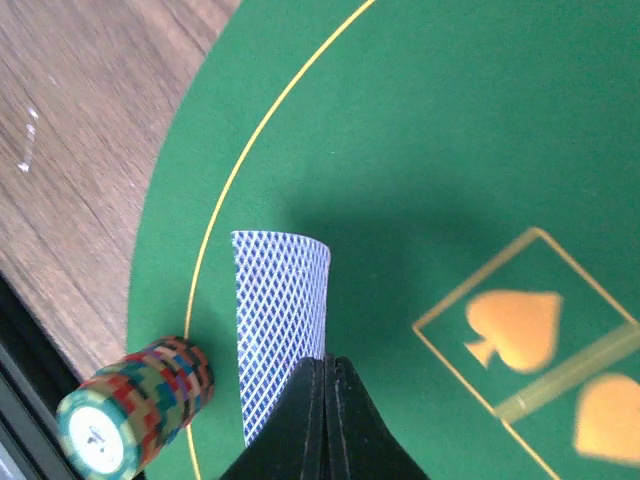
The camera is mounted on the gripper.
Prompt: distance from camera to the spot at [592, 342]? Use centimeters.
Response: 12.4 centimeters

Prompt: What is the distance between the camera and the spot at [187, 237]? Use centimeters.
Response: 17.2 centimeters

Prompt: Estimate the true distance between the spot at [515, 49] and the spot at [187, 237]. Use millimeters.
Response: 142 millimeters

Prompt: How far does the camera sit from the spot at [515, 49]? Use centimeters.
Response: 11.8 centimeters

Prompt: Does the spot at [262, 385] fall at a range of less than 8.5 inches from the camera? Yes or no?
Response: yes

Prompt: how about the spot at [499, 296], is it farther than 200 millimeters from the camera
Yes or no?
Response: no

